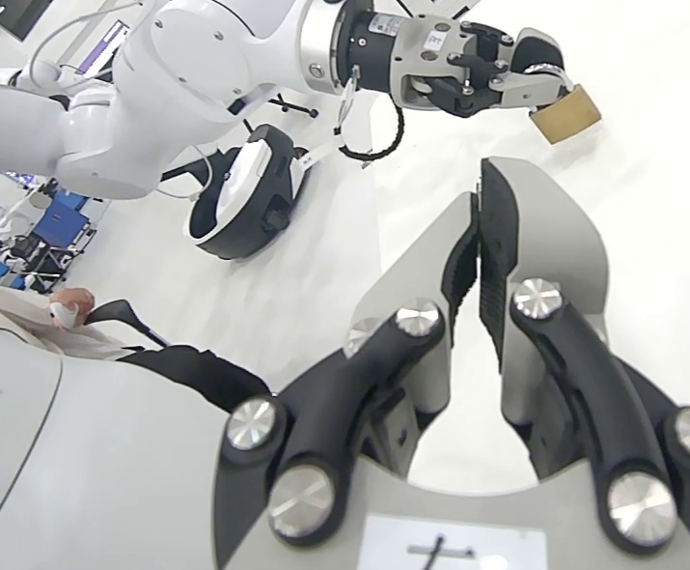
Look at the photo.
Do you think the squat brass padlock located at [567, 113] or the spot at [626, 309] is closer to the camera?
the spot at [626, 309]
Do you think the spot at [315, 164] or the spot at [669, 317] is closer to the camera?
the spot at [669, 317]
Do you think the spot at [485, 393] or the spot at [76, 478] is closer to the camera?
the spot at [485, 393]
